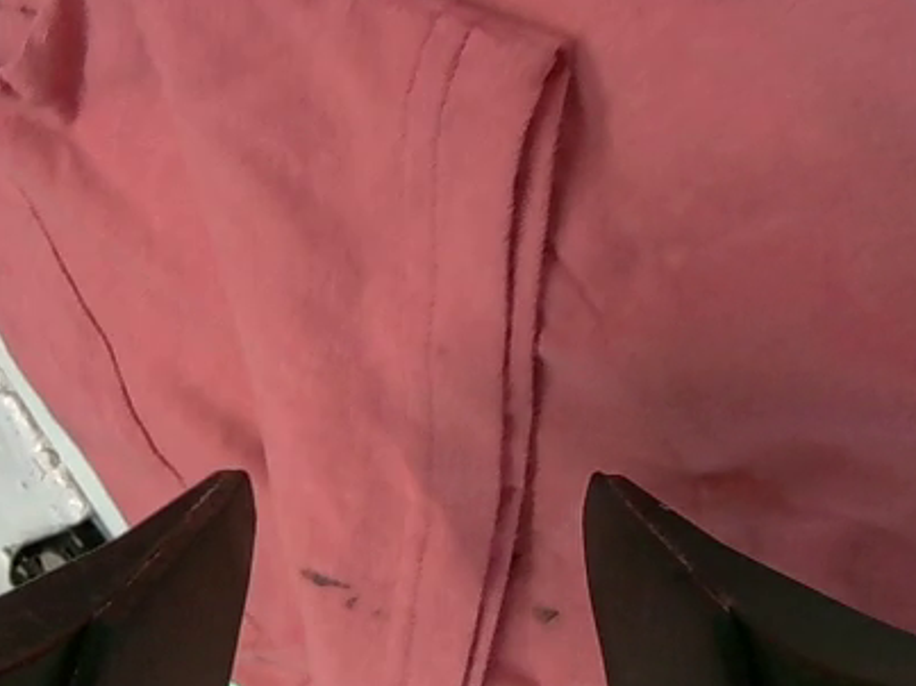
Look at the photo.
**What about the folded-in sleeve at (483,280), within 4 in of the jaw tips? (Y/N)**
Y.

